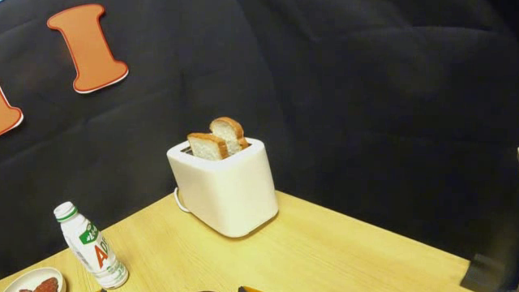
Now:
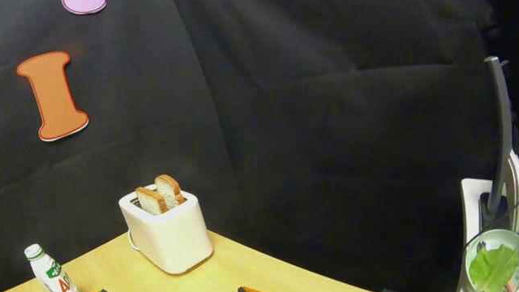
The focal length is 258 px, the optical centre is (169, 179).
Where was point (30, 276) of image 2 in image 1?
[62, 245]
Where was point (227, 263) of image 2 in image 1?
[297, 224]
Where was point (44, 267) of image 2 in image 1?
[77, 230]
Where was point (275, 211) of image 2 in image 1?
[331, 174]
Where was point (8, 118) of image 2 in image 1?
[38, 71]
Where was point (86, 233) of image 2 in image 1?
[128, 192]
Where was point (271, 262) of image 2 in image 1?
[346, 223]
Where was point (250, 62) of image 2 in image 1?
[299, 12]
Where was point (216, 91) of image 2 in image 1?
[264, 43]
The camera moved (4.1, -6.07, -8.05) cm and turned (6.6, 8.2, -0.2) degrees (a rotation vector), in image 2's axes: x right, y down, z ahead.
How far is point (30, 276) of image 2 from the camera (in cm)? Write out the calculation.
In image 1: (62, 245)
Lens distortion: too large to triangulate
Depth by eye: about 72.7 cm
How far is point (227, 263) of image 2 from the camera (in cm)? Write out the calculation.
In image 1: (297, 224)
Lens distortion: too large to triangulate
Depth by eye: about 50.9 cm
